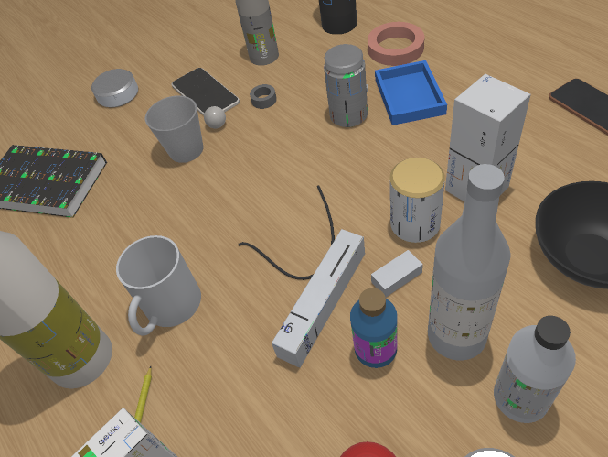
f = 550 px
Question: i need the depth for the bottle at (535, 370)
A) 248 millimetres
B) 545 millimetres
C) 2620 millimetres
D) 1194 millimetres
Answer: B

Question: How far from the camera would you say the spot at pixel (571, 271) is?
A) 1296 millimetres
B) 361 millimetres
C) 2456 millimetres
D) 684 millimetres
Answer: D

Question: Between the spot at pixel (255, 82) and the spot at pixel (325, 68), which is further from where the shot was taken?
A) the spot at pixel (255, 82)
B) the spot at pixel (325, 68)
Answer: A

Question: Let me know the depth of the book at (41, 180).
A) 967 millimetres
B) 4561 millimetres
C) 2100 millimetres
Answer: A

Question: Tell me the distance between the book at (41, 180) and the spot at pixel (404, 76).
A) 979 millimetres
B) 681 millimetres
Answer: B

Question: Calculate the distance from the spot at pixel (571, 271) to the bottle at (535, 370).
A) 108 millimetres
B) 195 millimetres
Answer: B

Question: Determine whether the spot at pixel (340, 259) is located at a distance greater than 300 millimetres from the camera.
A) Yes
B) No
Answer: A

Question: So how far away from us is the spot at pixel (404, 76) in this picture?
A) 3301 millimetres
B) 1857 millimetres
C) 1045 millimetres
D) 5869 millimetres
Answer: C

